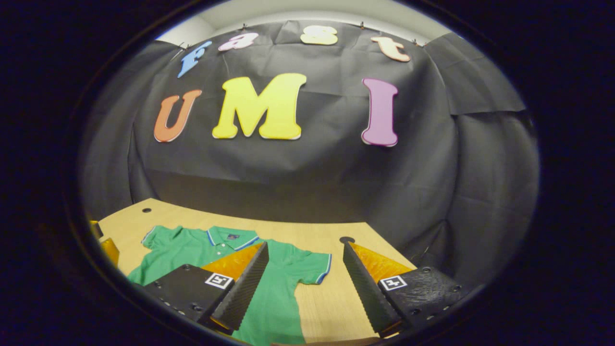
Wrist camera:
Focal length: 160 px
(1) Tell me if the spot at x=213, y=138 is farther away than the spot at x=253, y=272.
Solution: Yes
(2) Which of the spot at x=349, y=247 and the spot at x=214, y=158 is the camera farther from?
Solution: The spot at x=214, y=158
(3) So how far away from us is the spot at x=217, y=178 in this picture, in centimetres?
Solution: Approximately 50 cm
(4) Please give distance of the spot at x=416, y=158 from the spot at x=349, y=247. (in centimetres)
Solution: Approximately 57 cm
